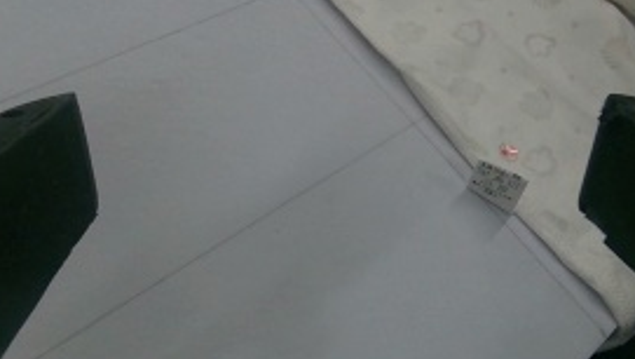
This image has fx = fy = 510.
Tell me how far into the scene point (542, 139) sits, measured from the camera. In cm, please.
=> Close to 22.4 centimeters.
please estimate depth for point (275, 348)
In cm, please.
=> Close to 16.5 centimeters.
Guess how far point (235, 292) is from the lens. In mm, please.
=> It's about 171 millimeters away.
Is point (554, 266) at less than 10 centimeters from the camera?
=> no
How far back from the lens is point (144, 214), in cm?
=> The depth is 17.7 centimeters.
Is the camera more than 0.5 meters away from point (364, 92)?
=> no
